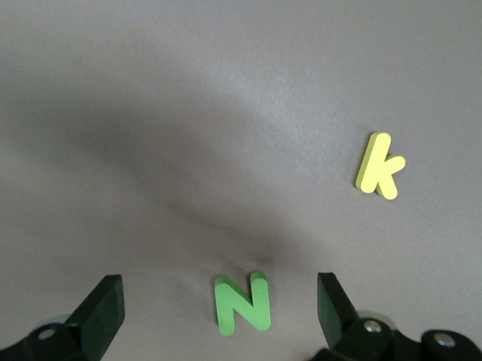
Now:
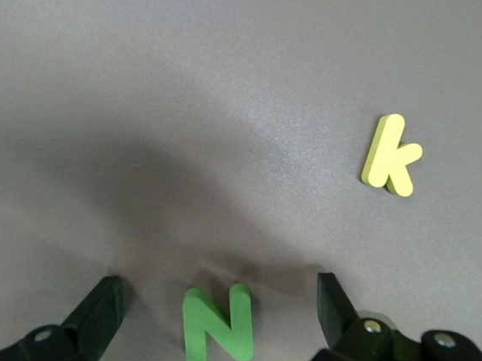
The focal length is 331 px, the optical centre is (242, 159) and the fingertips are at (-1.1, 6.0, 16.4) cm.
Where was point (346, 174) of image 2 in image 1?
[342, 181]
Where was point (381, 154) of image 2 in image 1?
[371, 166]
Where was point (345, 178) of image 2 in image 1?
[341, 184]
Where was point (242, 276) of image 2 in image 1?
[259, 265]
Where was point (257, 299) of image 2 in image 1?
[272, 282]
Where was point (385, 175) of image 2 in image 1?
[374, 183]
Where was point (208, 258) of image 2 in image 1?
[231, 251]
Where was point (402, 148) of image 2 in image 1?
[388, 161]
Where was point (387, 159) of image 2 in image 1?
[376, 170]
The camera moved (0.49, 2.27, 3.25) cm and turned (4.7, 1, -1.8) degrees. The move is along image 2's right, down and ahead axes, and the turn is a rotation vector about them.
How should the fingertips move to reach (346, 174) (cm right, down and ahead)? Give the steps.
Same point in image 1: (342, 181)
Lens distortion: small
With the camera's turn undone = (342, 181) rotated by (-4.7, -1, 1.8) degrees = (335, 211)
Parallax in y = 211 - 174 = 37 px
Pixels from centre = 211 - 159 = 52 px
Depth = (focal length · move down - pixels from centre · move ahead) / parallax = (331 · 2.27 - 52 · 3.25) / 37 = (751.37 - 169) / 37 = 582.37 / 37 = 15.7 cm
Right of the camera = (x - centre x) · depth / focal length = (346 - 242) · 15.7 / 331 = 4.9 cm
Down from the camera = (y - centre y) · depth / focal length = (174 - 159) · 15.7 / 331 = 0.7 cm
Offset = (right, down, depth) - fingertips = (4.9, 0.7, 15.7) - (-1.1, 6.0, 16.4) = (6.0, -5.3, -0.7) cm
Between the fingers? no
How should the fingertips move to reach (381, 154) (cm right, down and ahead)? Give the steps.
Same point in image 1: (371, 166)
Lens distortion: small
With the camera's turn undone = (371, 166) rotated by (-4.7, -1, 1.8) degrees = (364, 197)
Parallax in y = 197 - 154 = 43 px
Pixels from centre = 197 - 159 = 38 px
Depth = (focal length · move down - pixels from centre · move ahead) / parallax = (331 · 2.27 - 38 · 3.25) / 43 = (751.37 - 123.5) / 43 = 627.87 / 43 = 14.6 cm
Right of the camera = (x - centre x) · depth / focal length = (381 - 242) · 14.6 / 331 = 6.1 cm
Down from the camera = (y - centre y) · depth / focal length = (154 - 159) · 14.6 / 331 = -0.2 cm
Offset = (right, down, depth) - fingertips = (6.1, -0.2, 14.6) - (-1.1, 6.0, 16.4) = (7.2, -6.2, -1.8) cm
Between the fingers? no
